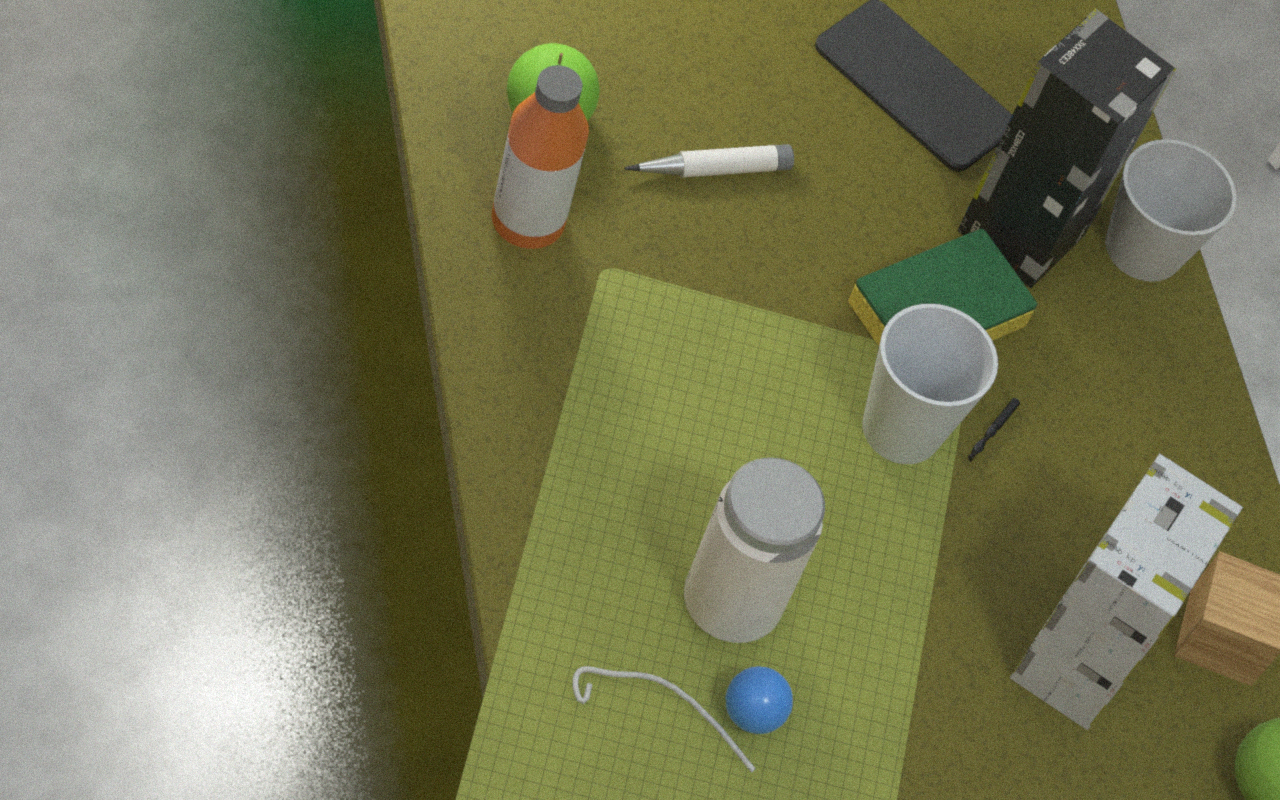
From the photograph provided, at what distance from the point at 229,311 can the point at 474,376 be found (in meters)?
0.820

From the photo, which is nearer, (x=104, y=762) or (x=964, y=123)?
(x=964, y=123)

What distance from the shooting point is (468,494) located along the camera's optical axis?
1716mm

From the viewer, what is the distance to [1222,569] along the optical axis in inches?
67.77

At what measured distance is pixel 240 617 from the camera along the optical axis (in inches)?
92.93

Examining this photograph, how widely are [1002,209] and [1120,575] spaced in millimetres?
373

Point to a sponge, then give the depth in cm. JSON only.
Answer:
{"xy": [948, 282], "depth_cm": 183.9}

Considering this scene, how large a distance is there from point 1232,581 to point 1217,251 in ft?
3.692

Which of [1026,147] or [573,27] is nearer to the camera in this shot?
[1026,147]

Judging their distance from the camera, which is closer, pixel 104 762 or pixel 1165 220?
pixel 1165 220

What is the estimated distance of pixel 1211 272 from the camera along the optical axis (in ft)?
9.078

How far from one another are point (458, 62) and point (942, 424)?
0.463 meters

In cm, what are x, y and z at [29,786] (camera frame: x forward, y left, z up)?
(224.2, 52.9, -33.5)

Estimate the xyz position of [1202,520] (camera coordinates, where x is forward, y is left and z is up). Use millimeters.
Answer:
(1604, -348, -75)

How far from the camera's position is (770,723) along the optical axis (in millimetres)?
1632

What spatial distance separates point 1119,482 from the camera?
5.942ft

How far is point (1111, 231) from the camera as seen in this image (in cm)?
189.9

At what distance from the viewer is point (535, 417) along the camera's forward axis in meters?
1.757
